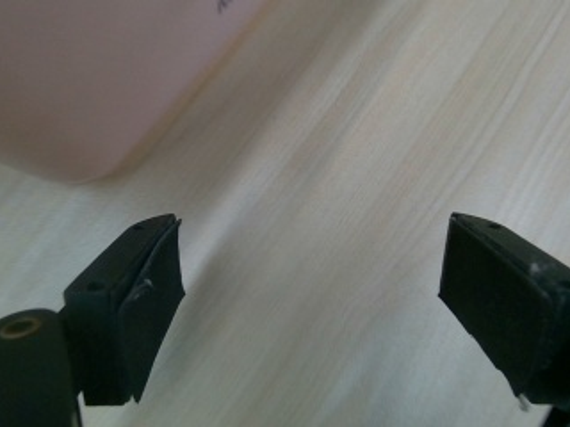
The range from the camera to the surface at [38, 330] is 2.4 in.
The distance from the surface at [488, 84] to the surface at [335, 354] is 5.3 in.
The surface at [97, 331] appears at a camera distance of 2.6 in.
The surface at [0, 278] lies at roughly 5.2 in from the camera.
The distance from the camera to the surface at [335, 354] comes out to 5.9 in.
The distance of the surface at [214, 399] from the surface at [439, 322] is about 3.7 in.
